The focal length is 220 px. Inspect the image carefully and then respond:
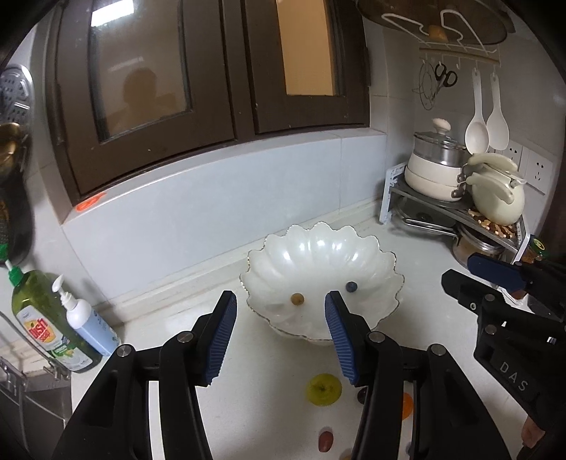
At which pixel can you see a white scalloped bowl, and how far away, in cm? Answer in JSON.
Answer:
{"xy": [318, 234], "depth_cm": 47.7}

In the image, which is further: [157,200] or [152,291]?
[152,291]

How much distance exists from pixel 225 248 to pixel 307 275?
0.582 ft

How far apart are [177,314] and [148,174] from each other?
0.276 m

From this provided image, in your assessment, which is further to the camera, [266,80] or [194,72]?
[266,80]

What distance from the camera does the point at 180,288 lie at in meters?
0.404

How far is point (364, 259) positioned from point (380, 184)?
295 millimetres

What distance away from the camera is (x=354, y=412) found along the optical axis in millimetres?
219

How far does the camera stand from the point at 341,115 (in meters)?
0.483

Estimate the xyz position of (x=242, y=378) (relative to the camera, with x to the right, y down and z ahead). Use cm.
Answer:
(-5.8, 21.2, 28.1)

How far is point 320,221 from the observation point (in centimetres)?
53.2

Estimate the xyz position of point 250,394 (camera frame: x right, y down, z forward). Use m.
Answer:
(-0.044, 0.226, 0.260)

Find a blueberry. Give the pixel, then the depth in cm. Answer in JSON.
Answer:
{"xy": [351, 287], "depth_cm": 38.5}

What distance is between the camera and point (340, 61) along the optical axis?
15.96 inches

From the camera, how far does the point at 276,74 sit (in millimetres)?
357

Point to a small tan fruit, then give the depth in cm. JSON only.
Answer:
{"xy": [297, 299], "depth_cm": 37.4}

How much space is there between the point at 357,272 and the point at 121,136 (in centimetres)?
52.9

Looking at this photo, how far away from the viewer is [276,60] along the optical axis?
0.338 meters

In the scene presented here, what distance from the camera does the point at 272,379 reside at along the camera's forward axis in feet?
0.914

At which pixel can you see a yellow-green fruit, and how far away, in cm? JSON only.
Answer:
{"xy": [324, 388], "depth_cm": 22.6}

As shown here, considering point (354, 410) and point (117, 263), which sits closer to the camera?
point (354, 410)
